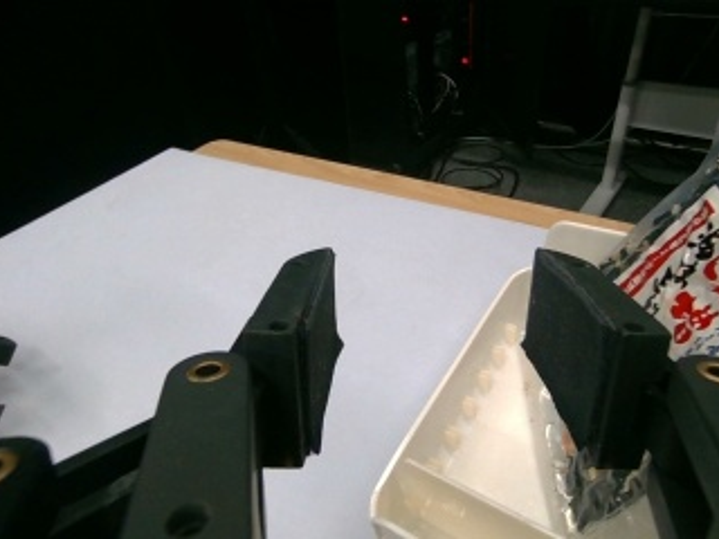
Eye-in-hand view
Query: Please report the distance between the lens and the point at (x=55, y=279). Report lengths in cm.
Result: 52.4 centimetres
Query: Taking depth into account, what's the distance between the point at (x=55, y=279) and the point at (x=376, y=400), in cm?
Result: 38.1 centimetres
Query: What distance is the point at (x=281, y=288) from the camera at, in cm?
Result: 8.7 centimetres
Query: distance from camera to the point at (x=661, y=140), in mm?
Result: 1800 millimetres
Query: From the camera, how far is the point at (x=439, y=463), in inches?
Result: 11.4 inches
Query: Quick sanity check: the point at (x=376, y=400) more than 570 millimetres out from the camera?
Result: no
